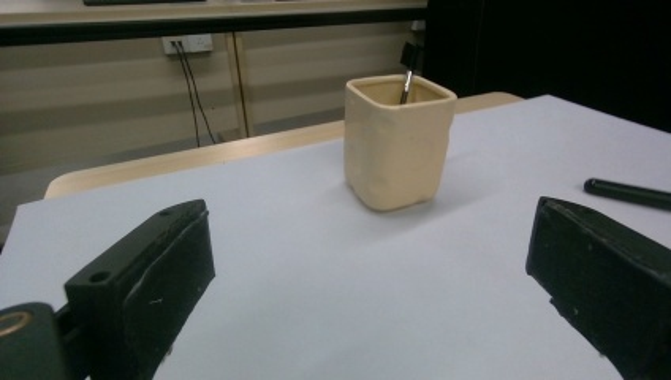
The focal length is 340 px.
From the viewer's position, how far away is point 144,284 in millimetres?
64

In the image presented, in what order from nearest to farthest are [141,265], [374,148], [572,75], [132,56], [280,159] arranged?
[141,265] < [374,148] < [280,159] < [572,75] < [132,56]

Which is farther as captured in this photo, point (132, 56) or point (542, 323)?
point (132, 56)

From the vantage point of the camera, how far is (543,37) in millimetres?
1162

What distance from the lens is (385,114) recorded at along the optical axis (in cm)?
27.4

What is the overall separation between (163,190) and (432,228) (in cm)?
27.9

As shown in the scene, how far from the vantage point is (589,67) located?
1048 millimetres

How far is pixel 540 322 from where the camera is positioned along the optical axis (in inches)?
9.24

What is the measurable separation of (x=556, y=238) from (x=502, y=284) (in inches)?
7.95

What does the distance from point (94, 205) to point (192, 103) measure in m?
1.16

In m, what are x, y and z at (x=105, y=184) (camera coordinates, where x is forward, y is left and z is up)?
(0.407, 0.276, 0.007)

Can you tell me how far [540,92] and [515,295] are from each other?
1220mm

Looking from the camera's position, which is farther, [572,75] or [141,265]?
[572,75]

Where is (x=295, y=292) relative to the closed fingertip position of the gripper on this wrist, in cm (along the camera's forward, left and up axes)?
(14.2, 4.0, -6.8)

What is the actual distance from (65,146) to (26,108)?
161 mm

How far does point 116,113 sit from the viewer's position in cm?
126.9

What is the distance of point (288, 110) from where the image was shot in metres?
1.64

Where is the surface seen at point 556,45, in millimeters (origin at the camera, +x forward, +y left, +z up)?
(1127, -729, 481)

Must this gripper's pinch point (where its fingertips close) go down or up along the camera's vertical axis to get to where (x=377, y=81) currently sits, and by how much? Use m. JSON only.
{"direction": "up", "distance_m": 0.114}

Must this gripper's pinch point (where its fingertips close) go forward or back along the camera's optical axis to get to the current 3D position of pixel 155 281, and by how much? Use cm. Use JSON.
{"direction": "back", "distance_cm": 4.6}

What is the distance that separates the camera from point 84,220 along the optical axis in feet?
1.06

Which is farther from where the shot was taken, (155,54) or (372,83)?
(155,54)

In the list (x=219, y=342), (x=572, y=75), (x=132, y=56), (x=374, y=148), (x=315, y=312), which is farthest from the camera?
(x=132, y=56)

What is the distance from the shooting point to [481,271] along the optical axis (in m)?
0.27

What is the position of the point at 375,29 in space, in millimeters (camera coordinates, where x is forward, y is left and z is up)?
(1652, -192, 777)

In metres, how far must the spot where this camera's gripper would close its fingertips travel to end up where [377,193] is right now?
0.21

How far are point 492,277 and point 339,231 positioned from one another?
0.13 meters
